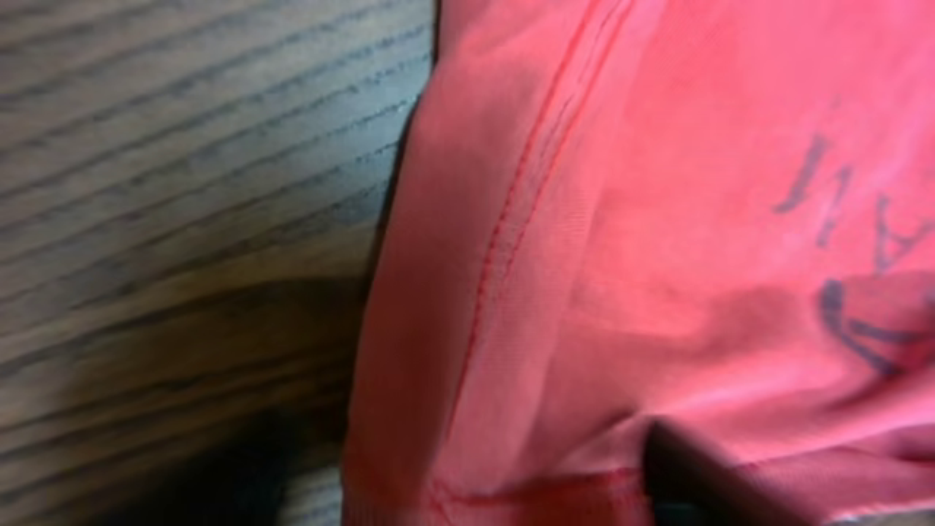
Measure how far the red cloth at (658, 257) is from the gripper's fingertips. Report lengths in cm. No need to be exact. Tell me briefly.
About 6cm.
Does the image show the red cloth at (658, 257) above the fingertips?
Yes.
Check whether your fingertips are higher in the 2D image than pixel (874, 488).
Yes.
